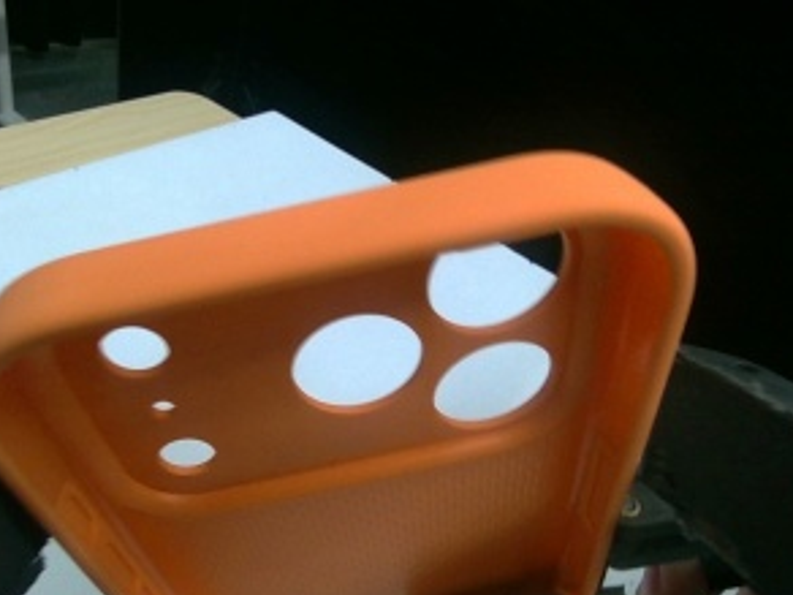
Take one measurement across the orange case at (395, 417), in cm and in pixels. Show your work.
Physical size ≈ 7.2 cm
Endpoints: (24, 501), (673, 355)
Apparent size = √((673 − 24)² + (501 − 355)²) = 665 px
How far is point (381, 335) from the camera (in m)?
0.325
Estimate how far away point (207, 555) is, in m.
0.088
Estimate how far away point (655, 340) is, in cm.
6.2
